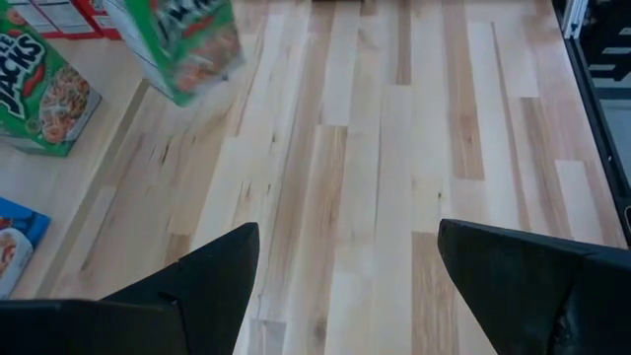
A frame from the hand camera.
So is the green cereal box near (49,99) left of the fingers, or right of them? left
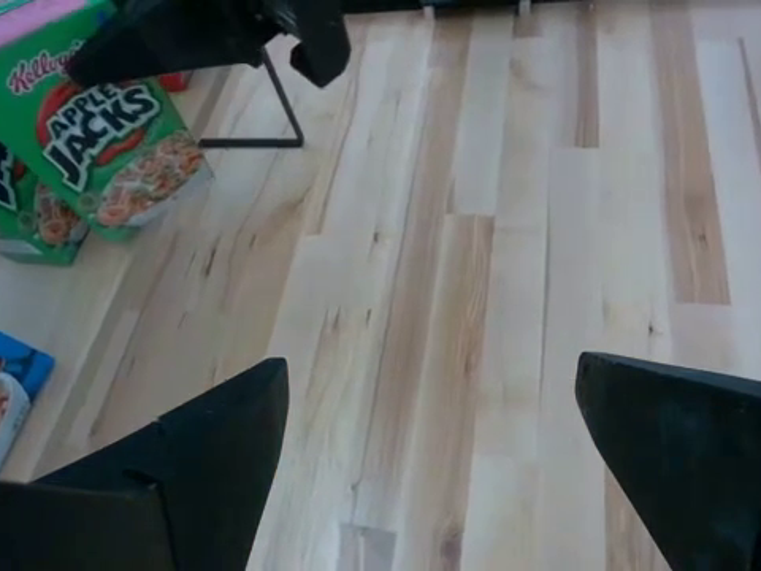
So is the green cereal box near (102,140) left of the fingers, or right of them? left
